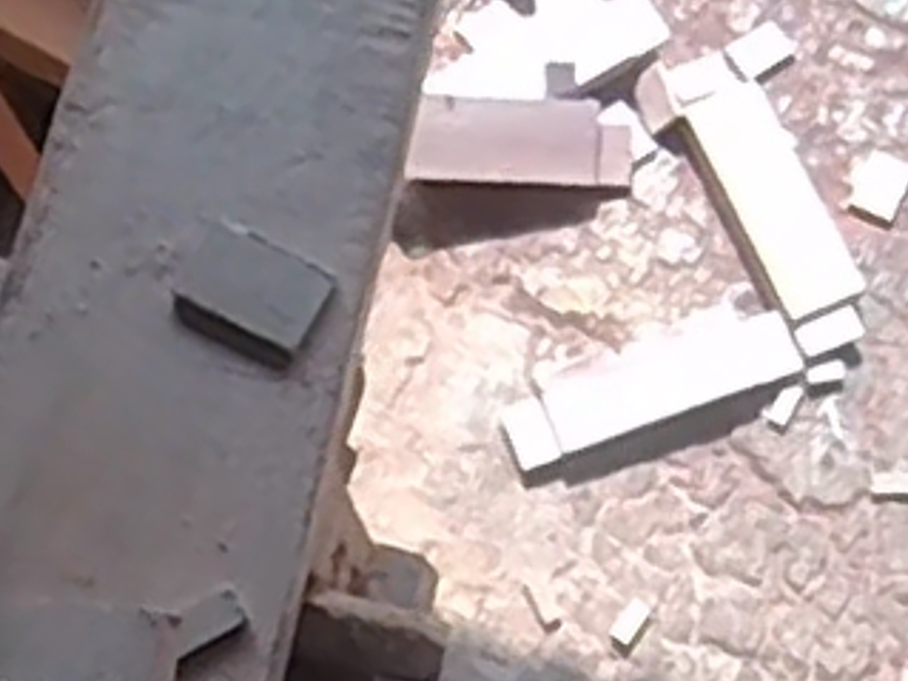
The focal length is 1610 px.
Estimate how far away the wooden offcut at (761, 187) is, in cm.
138.2
